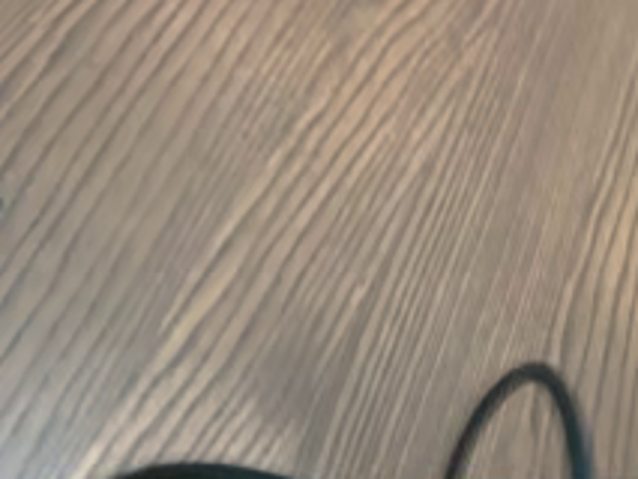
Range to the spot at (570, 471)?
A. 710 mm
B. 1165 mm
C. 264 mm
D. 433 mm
D
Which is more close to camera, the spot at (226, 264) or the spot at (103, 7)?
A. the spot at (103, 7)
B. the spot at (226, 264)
B
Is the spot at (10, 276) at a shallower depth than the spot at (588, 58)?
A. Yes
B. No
A
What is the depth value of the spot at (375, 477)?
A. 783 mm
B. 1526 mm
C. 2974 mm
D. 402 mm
D
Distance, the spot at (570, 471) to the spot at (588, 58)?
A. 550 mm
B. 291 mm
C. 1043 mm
B
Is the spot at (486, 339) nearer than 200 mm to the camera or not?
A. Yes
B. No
B
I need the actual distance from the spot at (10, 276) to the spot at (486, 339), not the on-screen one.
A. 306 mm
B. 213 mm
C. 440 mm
B
